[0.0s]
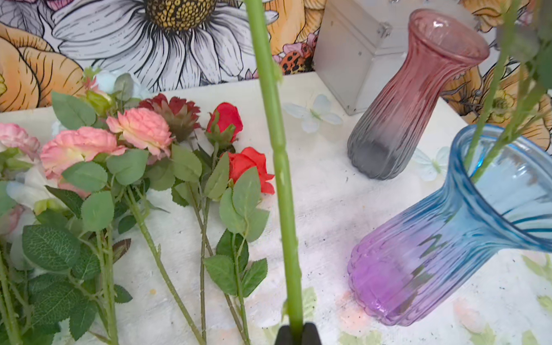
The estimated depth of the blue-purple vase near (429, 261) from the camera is 23.9 cm.
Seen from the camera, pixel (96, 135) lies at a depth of 31.2 cm.
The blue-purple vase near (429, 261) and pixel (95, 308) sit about 30.9 cm from each other.
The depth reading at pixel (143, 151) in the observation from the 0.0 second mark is 33.4 cm.
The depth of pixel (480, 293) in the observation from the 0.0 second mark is 36.2 cm.
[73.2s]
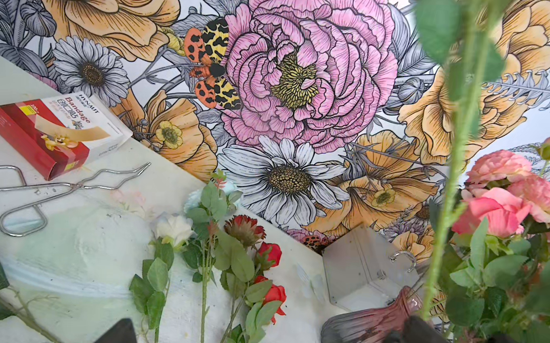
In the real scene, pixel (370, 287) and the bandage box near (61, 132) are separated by 69.0 cm, point to point.
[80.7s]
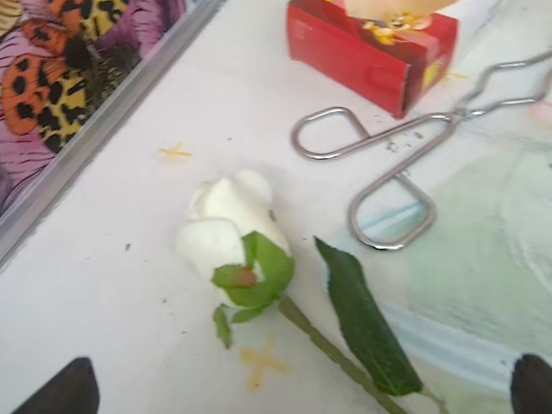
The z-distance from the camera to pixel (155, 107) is 31.3 cm.
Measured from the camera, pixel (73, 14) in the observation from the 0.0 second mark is 40.0 cm away.
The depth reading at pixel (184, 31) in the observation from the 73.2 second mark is 46.2 cm.
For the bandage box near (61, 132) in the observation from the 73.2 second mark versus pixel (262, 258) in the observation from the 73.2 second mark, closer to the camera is the bandage box near (61, 132) in the observation from the 73.2 second mark.
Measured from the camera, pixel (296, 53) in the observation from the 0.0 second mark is 59.1 cm away.
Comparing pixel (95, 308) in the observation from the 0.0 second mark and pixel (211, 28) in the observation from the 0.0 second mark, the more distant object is pixel (211, 28) in the observation from the 0.0 second mark.
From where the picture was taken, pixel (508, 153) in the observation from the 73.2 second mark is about 39.3 cm away.
